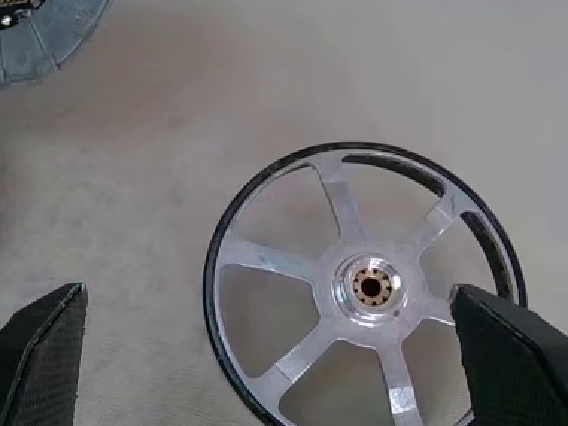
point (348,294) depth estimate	14.2 cm
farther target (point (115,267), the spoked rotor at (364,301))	Point (115,267)
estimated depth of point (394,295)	14.3 cm
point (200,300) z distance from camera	16.2 cm
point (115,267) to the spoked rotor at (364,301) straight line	7.2 cm
